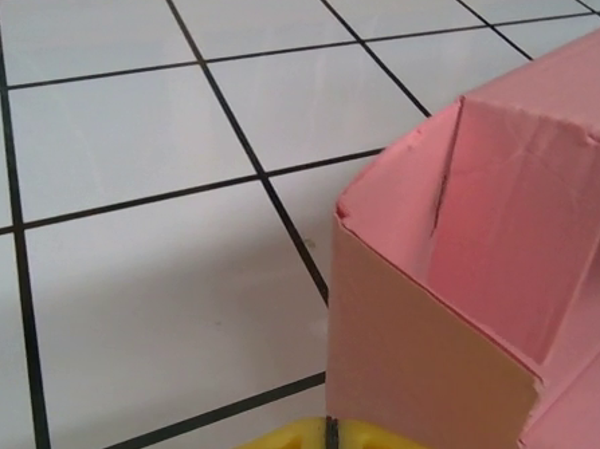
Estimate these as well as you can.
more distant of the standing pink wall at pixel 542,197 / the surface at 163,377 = surface at 163,377
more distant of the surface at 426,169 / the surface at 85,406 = surface at 85,406
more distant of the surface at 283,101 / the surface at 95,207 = surface at 283,101
